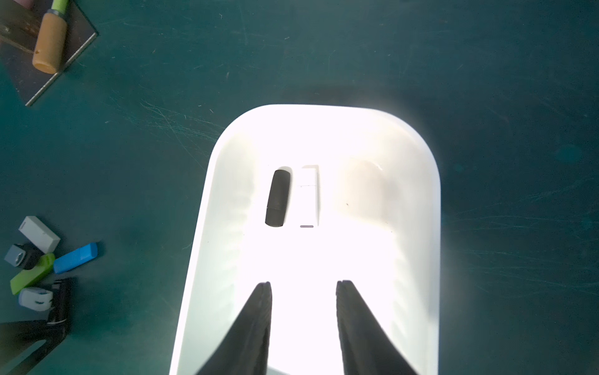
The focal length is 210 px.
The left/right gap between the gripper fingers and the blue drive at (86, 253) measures 0.243 meters left.
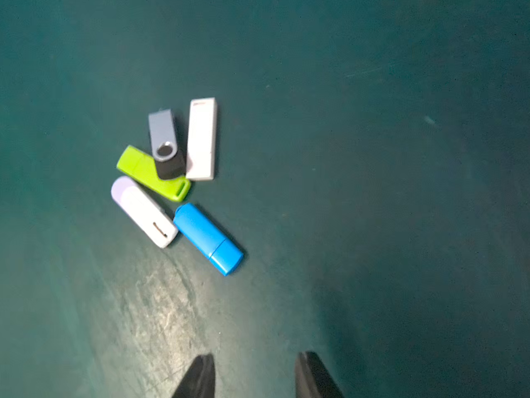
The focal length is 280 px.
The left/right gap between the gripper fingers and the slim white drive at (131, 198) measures 0.081 meters left.
